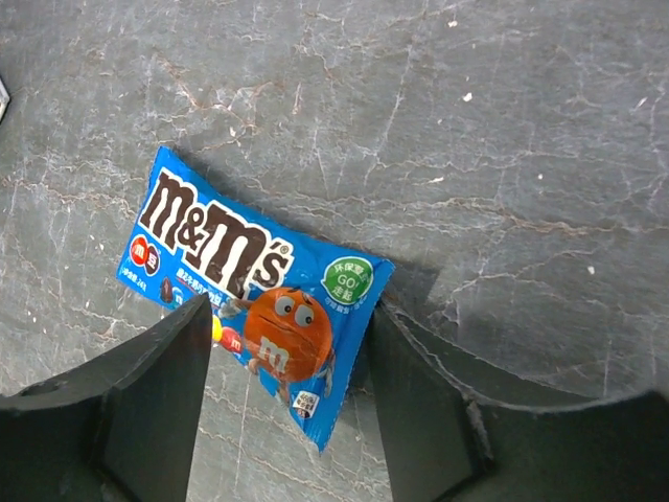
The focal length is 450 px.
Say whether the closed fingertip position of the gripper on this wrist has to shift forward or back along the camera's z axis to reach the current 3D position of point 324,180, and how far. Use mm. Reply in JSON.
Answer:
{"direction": "forward", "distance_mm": 20}

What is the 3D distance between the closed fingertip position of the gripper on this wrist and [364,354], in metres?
0.032

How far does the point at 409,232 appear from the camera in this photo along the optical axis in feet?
0.498

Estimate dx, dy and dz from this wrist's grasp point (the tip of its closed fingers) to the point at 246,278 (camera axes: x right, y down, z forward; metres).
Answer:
(-0.015, -0.008, 0.005)

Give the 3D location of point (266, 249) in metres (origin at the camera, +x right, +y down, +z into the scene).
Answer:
(-0.024, -0.001, 0.153)

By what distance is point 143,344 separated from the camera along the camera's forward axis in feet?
0.310

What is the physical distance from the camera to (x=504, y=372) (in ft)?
0.283

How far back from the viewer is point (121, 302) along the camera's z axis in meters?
0.218

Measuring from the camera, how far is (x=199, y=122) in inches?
7.93

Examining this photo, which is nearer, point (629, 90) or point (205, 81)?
point (629, 90)

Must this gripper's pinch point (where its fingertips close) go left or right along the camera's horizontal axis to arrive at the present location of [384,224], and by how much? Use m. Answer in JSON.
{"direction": "right", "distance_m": 0.033}

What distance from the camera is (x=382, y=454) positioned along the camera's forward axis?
15.0 cm

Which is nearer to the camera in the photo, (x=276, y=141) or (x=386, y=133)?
(x=386, y=133)

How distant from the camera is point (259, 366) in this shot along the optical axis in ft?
0.504

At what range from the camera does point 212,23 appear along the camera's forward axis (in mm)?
202

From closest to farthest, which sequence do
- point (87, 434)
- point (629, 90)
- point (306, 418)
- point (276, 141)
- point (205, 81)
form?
point (87, 434), point (629, 90), point (306, 418), point (276, 141), point (205, 81)

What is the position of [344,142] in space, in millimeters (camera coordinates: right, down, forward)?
(3, -39, 166)

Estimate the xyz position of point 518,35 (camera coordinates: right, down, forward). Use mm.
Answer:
(55, -65, 141)

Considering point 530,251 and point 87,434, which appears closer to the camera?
point 87,434

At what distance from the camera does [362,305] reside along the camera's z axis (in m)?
0.141

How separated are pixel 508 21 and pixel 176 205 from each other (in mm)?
132

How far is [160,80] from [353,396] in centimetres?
17.5

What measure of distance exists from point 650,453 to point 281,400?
12.9 centimetres

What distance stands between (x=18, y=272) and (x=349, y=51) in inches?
9.68

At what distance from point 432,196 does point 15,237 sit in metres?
0.269

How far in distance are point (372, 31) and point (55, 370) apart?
23.9 cm

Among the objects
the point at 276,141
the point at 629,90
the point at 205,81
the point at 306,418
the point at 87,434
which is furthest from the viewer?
the point at 205,81
